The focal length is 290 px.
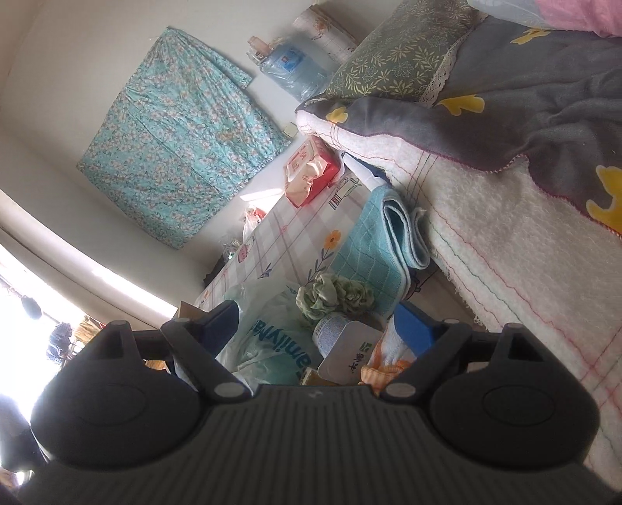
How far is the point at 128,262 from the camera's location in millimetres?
1740

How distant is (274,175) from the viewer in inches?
80.24

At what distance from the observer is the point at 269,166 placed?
1.998 m

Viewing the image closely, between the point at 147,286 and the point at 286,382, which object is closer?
the point at 286,382

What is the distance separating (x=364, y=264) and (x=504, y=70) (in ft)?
1.068

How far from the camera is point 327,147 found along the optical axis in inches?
24.50

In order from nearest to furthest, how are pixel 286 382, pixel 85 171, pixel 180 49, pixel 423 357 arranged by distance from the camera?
1. pixel 423 357
2. pixel 286 382
3. pixel 180 49
4. pixel 85 171

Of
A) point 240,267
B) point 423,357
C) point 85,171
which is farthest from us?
point 85,171

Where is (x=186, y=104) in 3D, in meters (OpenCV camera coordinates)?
(-0.889, -0.908, 1.732)

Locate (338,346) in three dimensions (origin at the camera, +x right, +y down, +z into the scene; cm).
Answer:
(2.3, 10.3, 25.5)

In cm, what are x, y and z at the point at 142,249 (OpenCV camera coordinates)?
(-131.0, 10.4, 194.9)

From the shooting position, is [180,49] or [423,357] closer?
[423,357]

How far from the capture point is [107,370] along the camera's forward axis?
0.054 meters

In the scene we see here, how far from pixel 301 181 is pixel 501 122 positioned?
1.344ft

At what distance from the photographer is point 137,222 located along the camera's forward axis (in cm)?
203.1

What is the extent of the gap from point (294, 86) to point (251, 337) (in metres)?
1.579

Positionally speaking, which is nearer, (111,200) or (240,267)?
(240,267)

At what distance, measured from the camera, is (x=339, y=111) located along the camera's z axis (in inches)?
18.78

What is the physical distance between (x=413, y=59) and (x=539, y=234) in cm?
38.2

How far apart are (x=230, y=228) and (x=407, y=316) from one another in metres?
2.250

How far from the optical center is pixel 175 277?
6.581 feet

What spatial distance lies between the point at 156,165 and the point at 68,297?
116.4 cm

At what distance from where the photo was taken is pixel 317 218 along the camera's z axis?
548 mm
